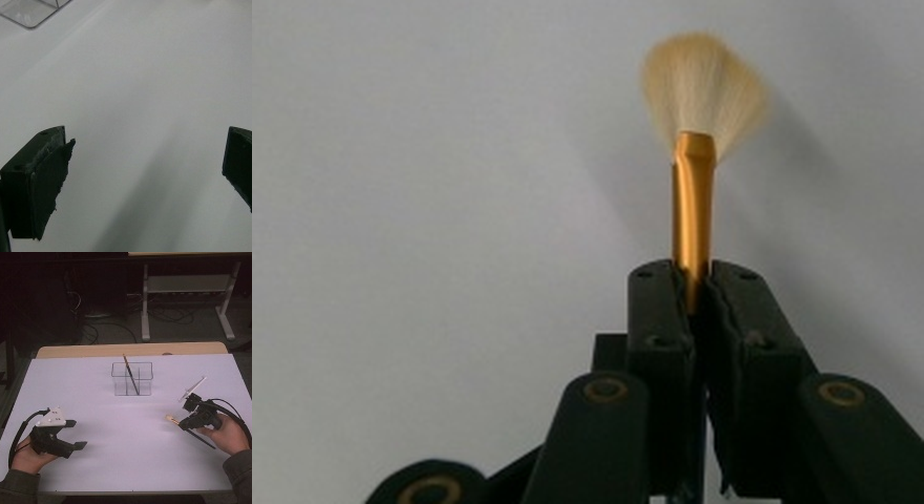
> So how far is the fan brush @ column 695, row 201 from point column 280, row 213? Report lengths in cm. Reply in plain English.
They're about 13.3 cm apart.
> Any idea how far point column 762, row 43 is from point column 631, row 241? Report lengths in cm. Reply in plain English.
Around 6.3 cm, point to point.
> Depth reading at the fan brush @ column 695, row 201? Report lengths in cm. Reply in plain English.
It's about 9.2 cm away.
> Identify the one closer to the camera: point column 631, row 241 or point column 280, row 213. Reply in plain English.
It's point column 631, row 241.
